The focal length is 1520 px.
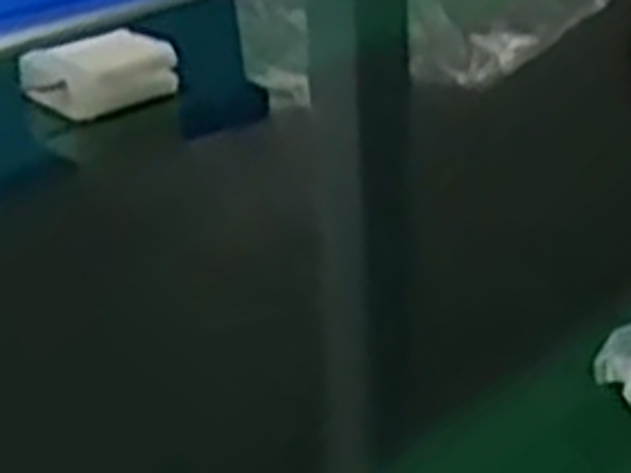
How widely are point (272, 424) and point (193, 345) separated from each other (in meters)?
0.067

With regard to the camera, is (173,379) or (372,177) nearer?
(372,177)

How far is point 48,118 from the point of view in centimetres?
60.8

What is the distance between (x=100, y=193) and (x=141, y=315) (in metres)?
0.077

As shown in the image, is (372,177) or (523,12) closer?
(372,177)

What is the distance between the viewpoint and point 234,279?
2.952 ft

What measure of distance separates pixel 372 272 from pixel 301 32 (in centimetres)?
14.1

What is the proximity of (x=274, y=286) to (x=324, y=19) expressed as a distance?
0.173 metres

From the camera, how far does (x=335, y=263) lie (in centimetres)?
86.9

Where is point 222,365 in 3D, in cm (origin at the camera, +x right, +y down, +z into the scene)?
(-5.5, 7.7, 91.7)

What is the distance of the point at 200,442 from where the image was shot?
0.929 m

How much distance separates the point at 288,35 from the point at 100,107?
269 mm

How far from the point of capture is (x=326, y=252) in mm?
870

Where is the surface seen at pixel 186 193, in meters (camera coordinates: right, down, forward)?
(-0.073, -0.025, 0.884)

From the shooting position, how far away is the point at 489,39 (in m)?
0.924

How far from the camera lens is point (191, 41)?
0.743m

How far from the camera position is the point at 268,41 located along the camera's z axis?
2.811ft

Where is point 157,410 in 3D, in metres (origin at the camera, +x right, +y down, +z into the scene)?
(-0.094, 0.104, 0.926)

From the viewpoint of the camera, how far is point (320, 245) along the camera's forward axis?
2.848 feet

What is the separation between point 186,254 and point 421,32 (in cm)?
19.2
